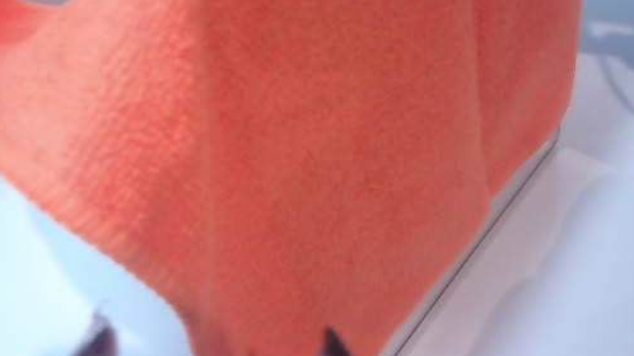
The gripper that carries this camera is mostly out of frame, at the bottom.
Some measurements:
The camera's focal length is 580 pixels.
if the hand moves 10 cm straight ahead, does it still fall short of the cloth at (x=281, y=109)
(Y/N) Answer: N.
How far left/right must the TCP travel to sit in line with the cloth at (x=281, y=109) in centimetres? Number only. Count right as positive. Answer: +1
